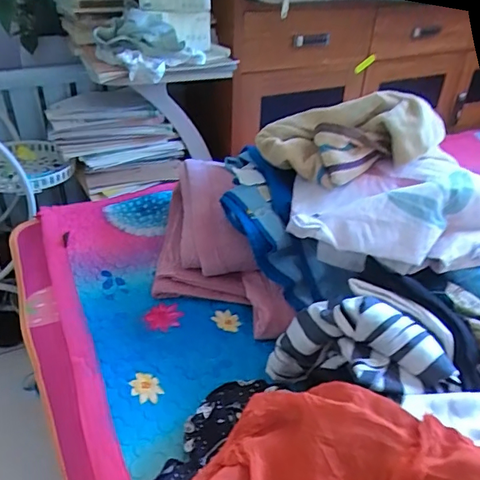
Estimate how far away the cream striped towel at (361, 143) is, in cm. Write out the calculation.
Opposite edges: (271, 164), (437, 113)
Actual size ≈ 27.1 cm
Size in the image = √((437 − 271)² + (164 − 113)²) = 174 px
Focal length ≈ 460 px
Depth = focal length × actual size ÷ size in the image = 460 × 27.1 ÷ 174 = 71.6 cm
